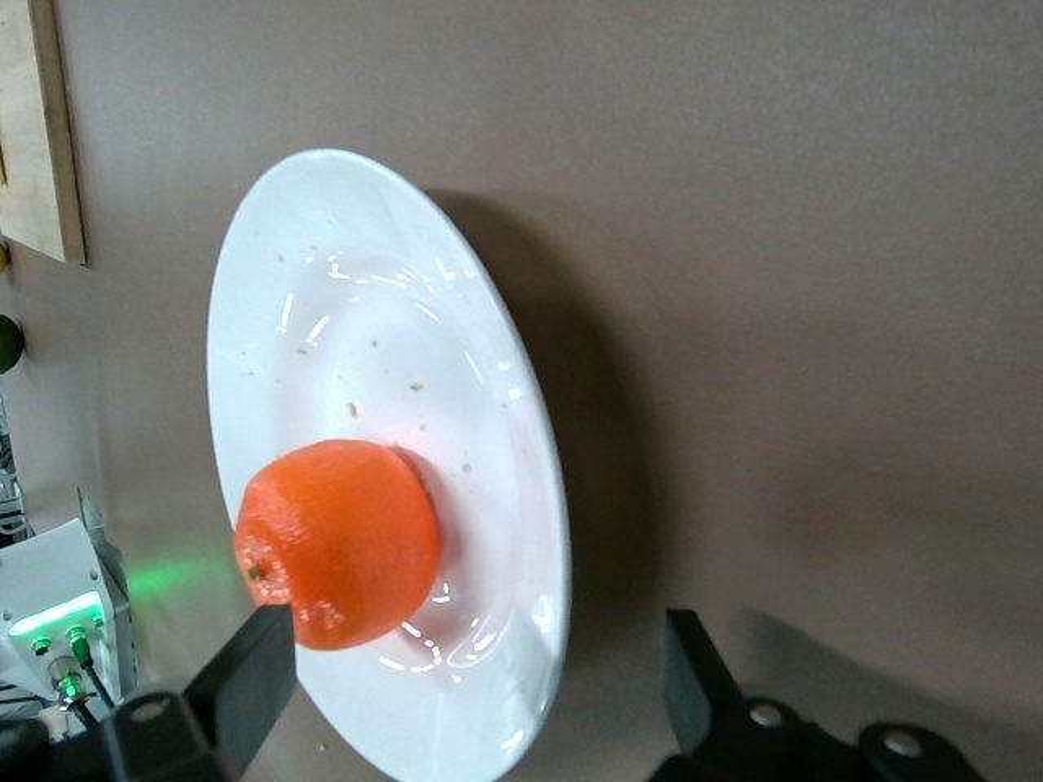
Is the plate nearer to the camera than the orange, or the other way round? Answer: the orange
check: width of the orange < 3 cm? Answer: no
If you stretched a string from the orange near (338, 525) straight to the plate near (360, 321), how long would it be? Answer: 8.3 cm
